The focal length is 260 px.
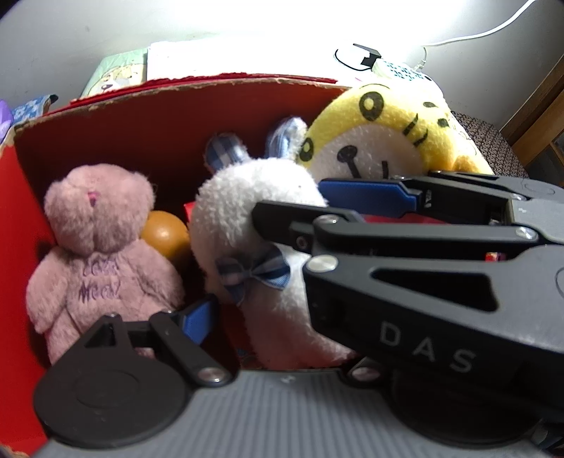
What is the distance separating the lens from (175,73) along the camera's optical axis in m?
0.295

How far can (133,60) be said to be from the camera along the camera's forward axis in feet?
1.066

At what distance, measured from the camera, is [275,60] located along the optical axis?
372 millimetres

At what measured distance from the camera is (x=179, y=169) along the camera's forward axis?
0.589 feet

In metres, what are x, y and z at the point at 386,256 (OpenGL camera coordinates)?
(0.026, -0.006, -0.067)

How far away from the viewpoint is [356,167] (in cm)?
13.5

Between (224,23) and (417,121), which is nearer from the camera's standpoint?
(417,121)

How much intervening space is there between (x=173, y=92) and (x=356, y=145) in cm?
11.1

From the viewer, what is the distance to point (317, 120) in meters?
0.159

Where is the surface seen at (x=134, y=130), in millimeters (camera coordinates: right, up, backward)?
(-99, 66, -135)

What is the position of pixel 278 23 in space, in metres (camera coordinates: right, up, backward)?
(-0.025, 0.433, -0.408)

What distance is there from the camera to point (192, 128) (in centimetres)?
15.5

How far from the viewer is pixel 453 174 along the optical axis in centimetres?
11.3

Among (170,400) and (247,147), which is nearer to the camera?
(170,400)

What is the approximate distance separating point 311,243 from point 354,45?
0.577 m

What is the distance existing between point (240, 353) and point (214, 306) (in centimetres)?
3.9

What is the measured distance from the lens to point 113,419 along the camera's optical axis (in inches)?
1.35

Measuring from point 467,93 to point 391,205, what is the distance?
3.386 feet

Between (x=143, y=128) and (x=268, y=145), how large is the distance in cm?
8.6

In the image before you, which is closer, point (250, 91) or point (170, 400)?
point (170, 400)

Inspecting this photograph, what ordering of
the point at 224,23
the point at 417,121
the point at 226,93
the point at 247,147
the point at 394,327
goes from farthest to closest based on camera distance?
the point at 224,23 > the point at 247,147 > the point at 226,93 > the point at 417,121 > the point at 394,327

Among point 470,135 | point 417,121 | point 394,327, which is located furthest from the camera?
point 470,135

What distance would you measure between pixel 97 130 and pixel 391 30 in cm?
66.9
